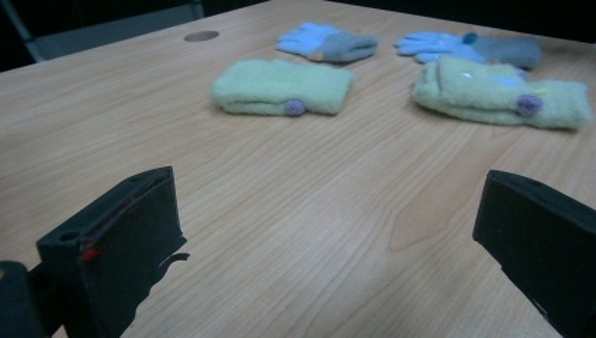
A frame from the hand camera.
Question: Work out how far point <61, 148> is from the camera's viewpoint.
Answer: 23.1 centimetres

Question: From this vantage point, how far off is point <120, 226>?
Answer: 6.5 centimetres

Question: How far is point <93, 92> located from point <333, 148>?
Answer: 26.0 centimetres

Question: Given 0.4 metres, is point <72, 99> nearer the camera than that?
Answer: Yes

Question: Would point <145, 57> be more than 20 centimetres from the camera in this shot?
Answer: Yes

